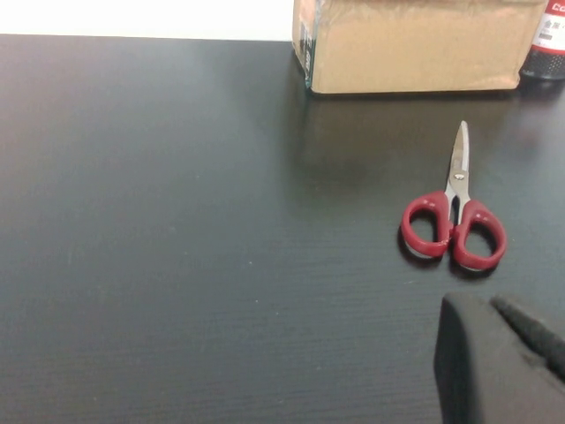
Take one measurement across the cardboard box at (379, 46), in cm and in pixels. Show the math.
Real size ≈ 21.1 cm
Endpoints: (294, 46), (530, 46)
Apparent size = 530 - 294 = 236 px
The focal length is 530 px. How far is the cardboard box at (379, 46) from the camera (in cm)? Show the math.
Distance from the camera = focal length * real size / apparent size = 530 * 21.1 / 236 = 47.4 cm
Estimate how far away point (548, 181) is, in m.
0.399
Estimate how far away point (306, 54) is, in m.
0.482
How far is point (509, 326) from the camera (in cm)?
9.4
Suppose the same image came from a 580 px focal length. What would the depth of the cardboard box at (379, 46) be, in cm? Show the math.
Distance from the camera = focal length * real size / apparent size = 580 * 21.1 / 236 = 51.9 cm
